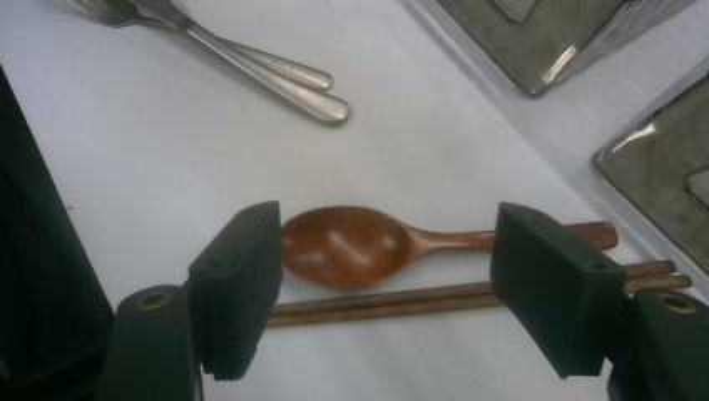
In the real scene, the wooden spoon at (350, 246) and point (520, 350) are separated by 4 in, point to point.
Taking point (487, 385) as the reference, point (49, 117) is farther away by 1 in.
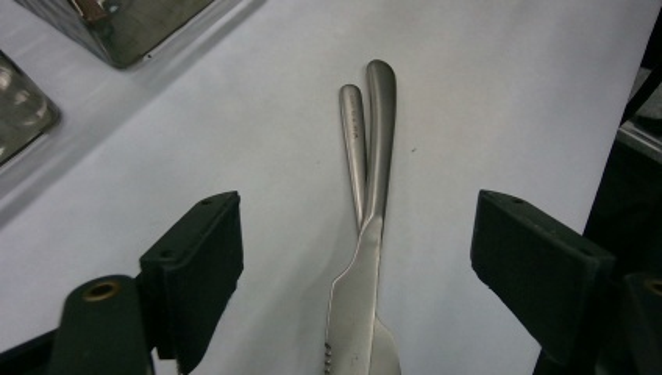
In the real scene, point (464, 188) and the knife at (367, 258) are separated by 3 in, point to point.
